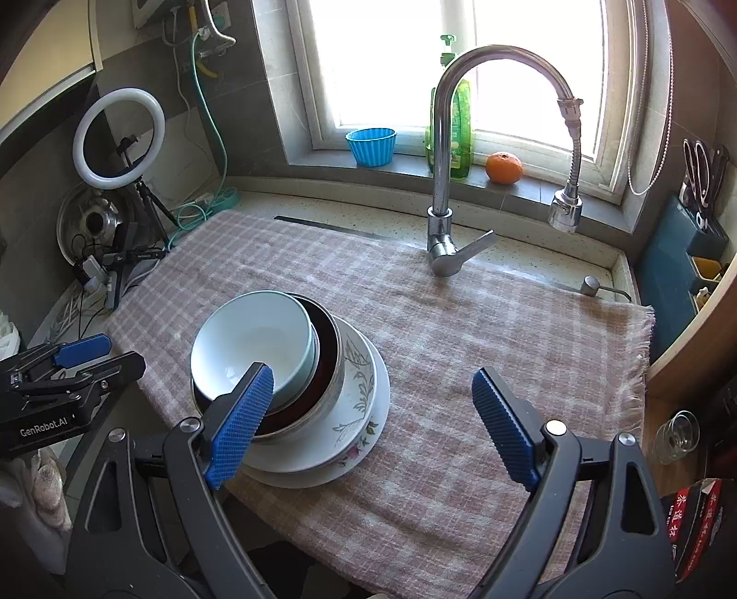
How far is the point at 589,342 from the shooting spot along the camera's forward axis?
0.955 ft

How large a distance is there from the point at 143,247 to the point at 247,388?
883 millimetres

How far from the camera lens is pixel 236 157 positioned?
0.728 m

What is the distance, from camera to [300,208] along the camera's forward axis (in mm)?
659

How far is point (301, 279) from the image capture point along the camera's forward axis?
429mm

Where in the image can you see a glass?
(677, 436)

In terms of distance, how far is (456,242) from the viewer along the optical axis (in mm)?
505

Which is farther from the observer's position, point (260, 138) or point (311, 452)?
point (260, 138)

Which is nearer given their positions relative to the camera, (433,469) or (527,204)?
(433,469)

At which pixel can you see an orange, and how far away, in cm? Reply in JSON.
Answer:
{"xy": [504, 167], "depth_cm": 44.5}

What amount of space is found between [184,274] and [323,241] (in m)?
0.302

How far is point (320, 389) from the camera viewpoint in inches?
7.66

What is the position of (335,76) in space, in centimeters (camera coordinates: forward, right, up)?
(56.5, -9.0, 54.6)

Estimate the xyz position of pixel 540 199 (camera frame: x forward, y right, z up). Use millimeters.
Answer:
(438, 314, 170)

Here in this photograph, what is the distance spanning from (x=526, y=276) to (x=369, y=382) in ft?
1.080

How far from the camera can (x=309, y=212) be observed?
0.639 m

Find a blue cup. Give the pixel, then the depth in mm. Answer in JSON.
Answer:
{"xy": [371, 145], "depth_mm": 532}

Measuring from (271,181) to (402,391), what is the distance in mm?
669

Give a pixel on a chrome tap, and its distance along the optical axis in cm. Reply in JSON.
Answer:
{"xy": [441, 184], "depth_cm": 35.3}

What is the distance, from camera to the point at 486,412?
98mm

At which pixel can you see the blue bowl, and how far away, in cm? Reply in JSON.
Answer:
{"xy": [258, 341], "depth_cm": 22.4}

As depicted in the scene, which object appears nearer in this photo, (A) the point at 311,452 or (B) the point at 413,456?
(A) the point at 311,452
